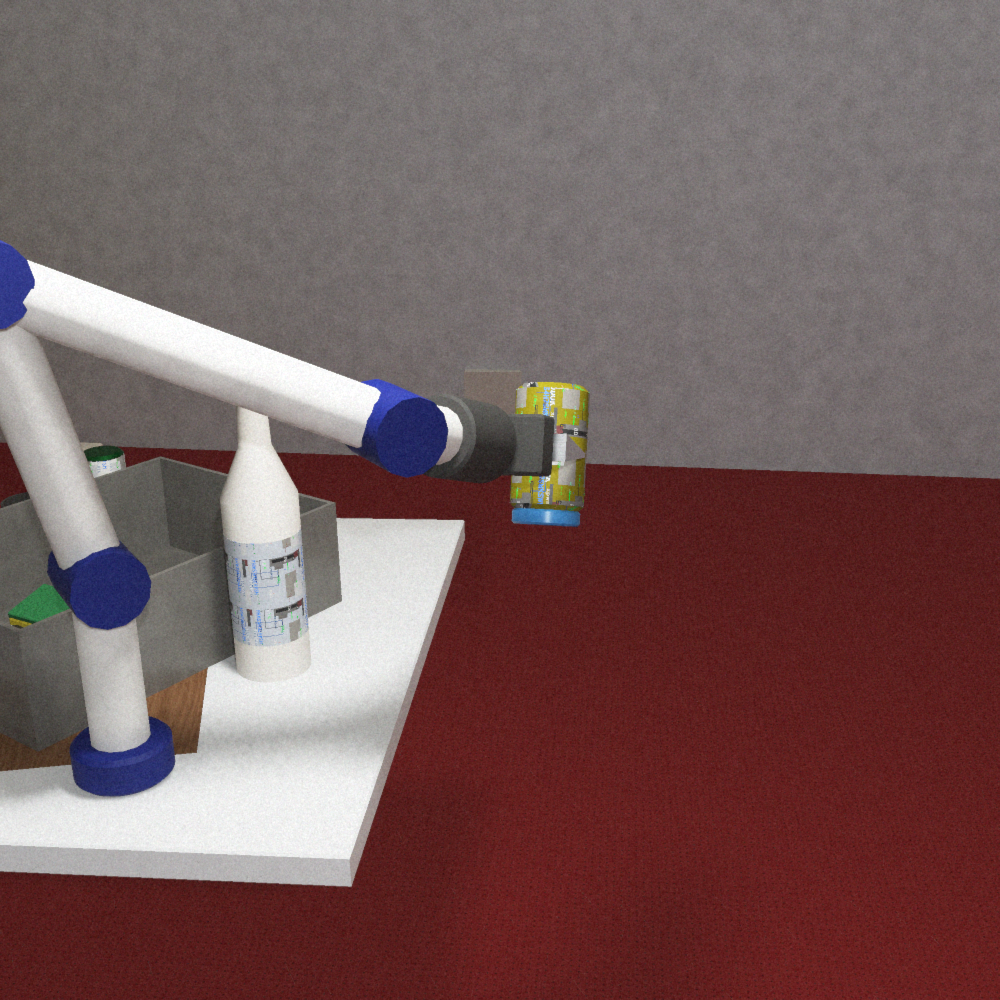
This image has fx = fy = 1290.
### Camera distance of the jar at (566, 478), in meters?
About 1.26 m.

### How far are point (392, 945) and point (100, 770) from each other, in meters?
About 1.20 m.

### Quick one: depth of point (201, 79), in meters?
About 4.31 m.

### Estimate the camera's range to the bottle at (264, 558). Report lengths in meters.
About 1.24 m.

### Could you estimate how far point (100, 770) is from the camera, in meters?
About 1.09 m.

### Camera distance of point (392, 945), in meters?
About 2.15 m.

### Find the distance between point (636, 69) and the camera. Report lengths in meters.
About 4.06 m.

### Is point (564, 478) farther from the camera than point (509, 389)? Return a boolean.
False

